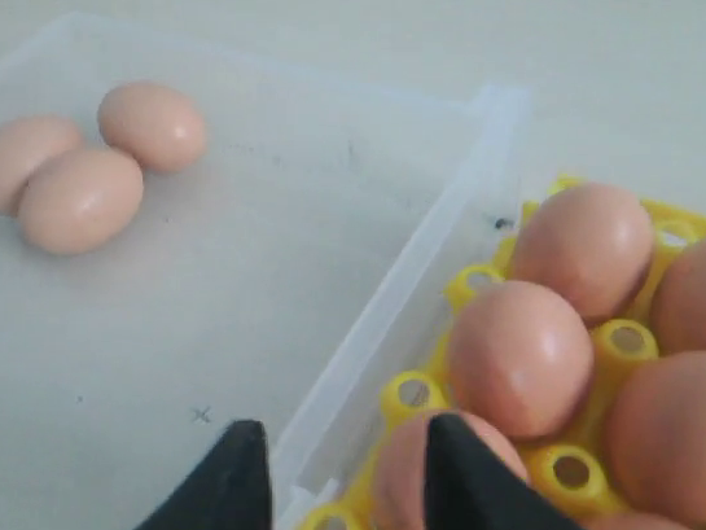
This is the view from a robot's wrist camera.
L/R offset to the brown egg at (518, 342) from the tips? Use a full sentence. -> The left-right offset of the brown egg at (518, 342) with respect to the end effector is 4.9 cm to the right.
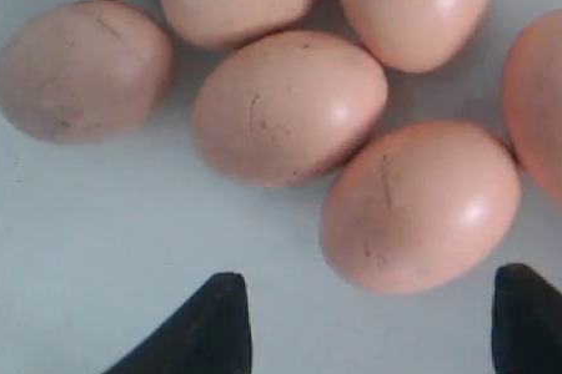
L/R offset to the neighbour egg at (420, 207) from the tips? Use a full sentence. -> The left-right offset of the neighbour egg at (420, 207) with respect to the end effector is 1.3 cm to the right.
